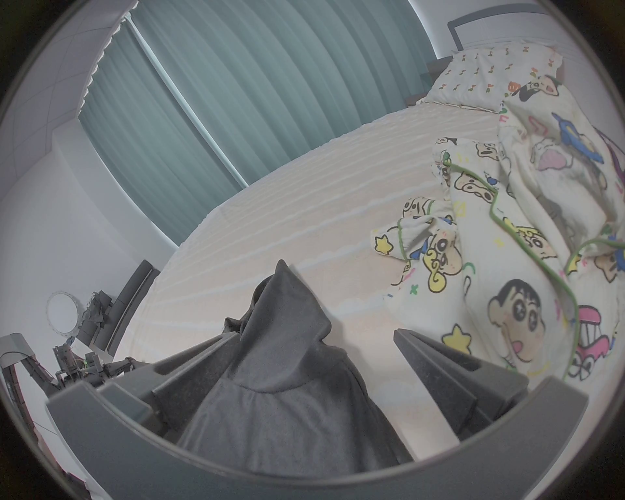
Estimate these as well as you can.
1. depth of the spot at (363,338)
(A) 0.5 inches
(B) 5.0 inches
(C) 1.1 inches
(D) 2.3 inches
(B) 5.0 inches
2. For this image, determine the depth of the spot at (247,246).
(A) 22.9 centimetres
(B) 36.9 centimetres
(B) 36.9 centimetres
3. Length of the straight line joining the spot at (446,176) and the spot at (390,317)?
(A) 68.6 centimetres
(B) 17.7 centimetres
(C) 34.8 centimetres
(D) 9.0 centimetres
(B) 17.7 centimetres
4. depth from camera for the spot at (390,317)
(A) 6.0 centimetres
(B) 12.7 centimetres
(B) 12.7 centimetres
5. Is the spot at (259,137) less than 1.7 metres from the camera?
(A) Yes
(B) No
(A) Yes
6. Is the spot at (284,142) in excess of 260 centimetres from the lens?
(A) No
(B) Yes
(A) No
